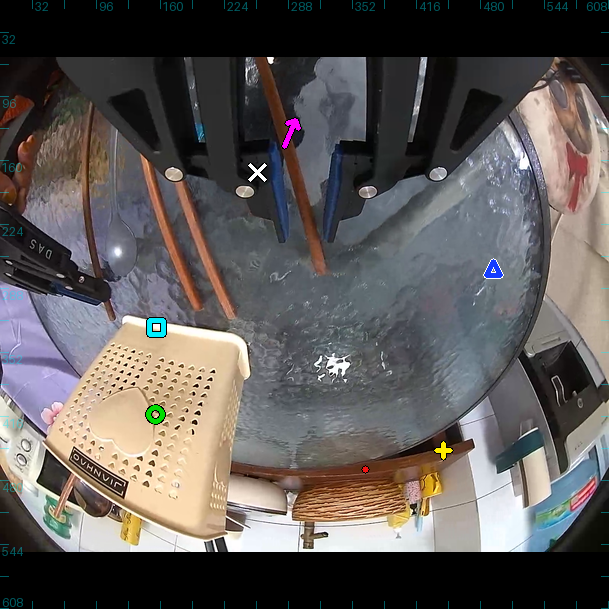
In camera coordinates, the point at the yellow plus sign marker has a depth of 50 centimetres.
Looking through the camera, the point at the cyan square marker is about 18 centimetres away.
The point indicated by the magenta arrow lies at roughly 10 centimetres from the camera.
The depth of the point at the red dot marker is 50 centimetres.
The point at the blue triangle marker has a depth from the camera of 14 centimetres.
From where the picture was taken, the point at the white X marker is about 7 centimetres away.
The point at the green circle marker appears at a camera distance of 11 centimetres.
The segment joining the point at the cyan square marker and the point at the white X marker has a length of 17 centimetres.
